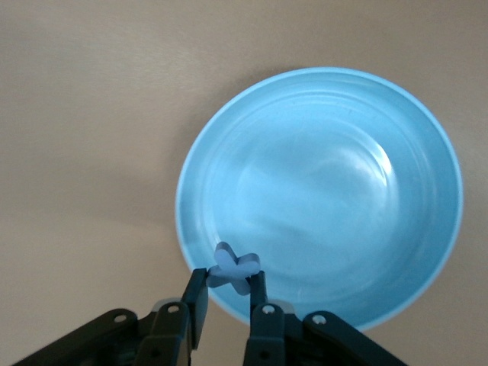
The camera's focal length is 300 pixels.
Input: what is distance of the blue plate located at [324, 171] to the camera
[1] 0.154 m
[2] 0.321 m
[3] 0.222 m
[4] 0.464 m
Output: 3
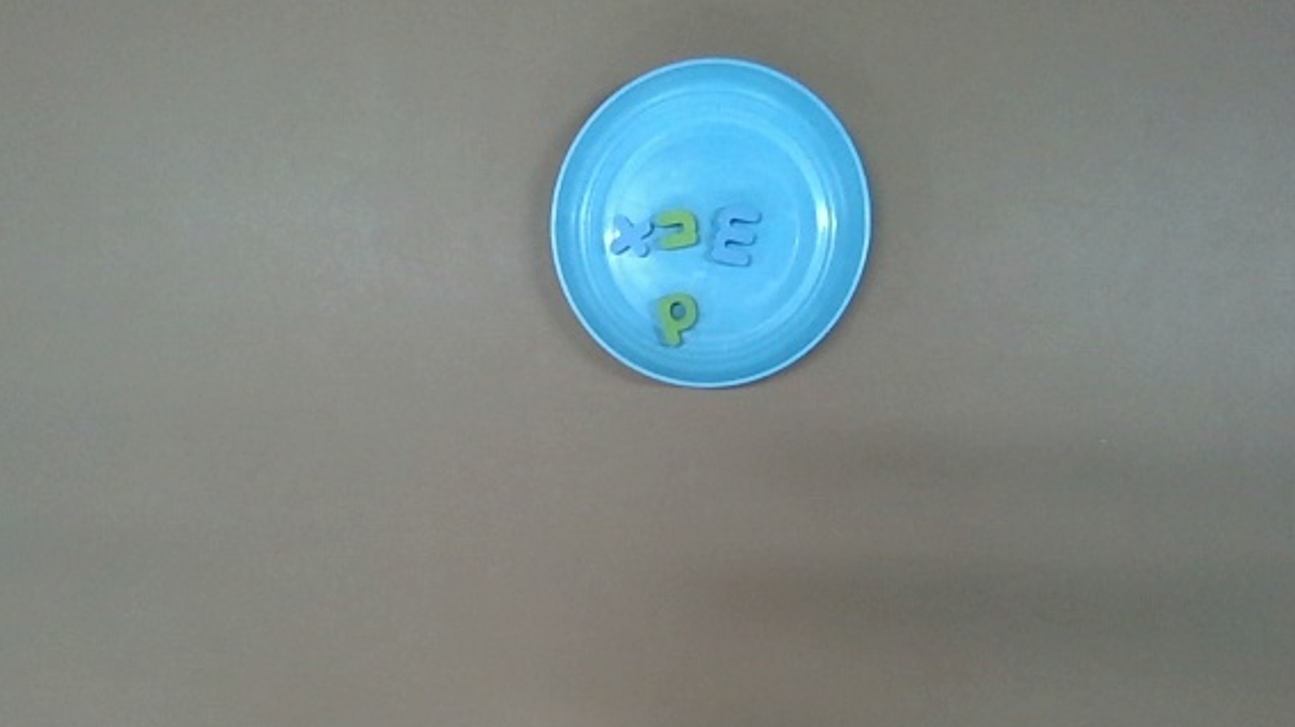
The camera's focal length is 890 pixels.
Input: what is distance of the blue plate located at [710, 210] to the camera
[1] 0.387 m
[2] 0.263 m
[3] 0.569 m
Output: 3
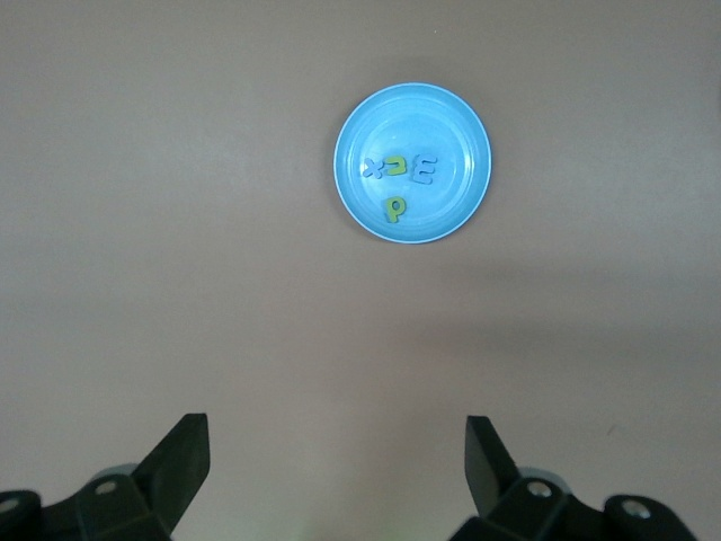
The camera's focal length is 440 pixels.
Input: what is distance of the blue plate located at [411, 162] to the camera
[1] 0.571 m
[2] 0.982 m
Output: 1
